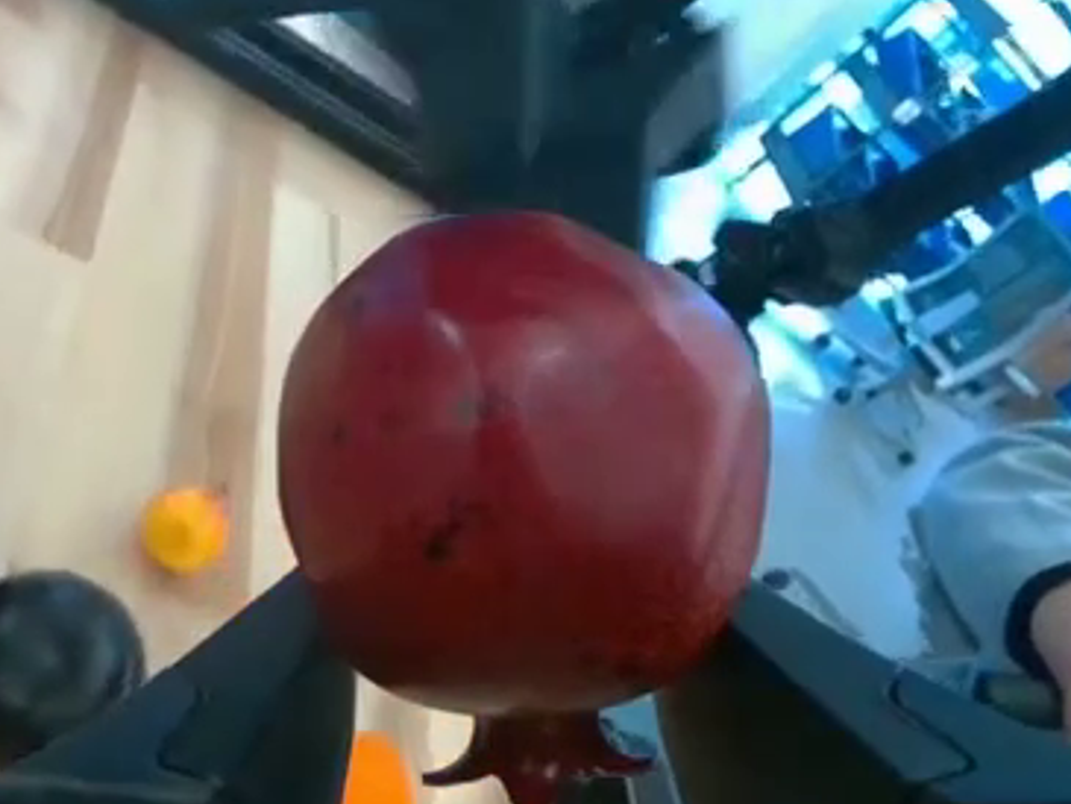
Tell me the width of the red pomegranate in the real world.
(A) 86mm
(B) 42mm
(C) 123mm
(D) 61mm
(B) 42mm
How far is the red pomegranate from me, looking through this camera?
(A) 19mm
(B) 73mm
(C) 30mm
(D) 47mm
(B) 73mm
